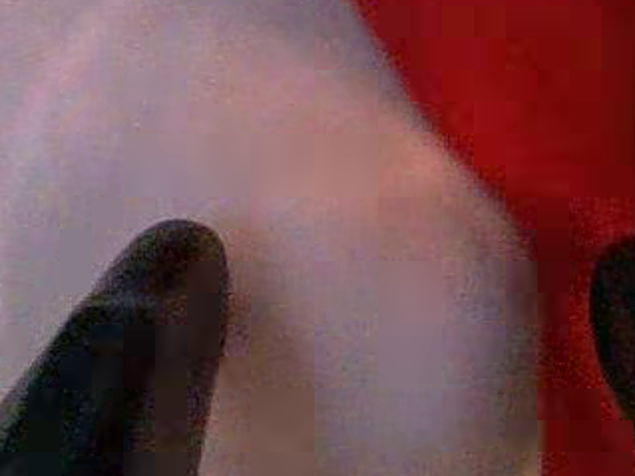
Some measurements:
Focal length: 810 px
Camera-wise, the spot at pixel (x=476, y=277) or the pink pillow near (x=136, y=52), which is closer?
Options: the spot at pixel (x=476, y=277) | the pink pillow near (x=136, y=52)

the spot at pixel (x=476, y=277)

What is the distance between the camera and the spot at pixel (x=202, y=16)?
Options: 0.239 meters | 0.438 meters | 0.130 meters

0.130 meters

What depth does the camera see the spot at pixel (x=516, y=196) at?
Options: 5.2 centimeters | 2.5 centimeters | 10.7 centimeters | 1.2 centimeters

10.7 centimeters

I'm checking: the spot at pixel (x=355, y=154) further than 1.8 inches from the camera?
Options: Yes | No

Yes

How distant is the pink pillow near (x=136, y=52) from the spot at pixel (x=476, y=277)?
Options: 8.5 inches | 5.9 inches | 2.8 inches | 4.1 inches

2.8 inches

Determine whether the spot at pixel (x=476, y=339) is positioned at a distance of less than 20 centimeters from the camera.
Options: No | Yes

Yes

